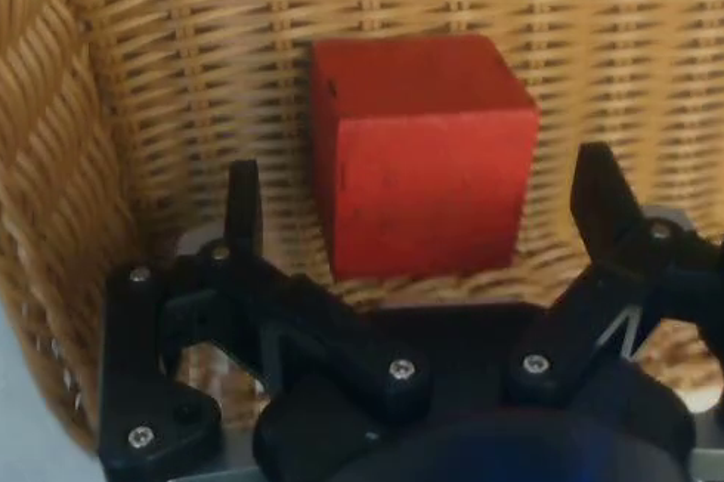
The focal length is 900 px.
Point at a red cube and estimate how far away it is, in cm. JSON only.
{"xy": [426, 124], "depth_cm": 21.6}
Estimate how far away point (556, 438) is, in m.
0.118
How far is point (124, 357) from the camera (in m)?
0.161
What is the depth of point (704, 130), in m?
0.288
